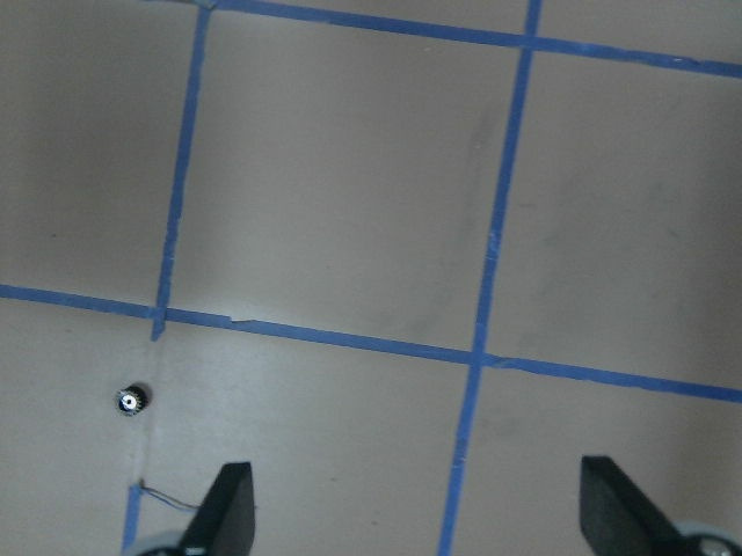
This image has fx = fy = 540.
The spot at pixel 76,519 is 0.0 centimeters above the table.
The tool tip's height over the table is 25.3 centimeters.
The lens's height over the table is 41.0 centimeters.
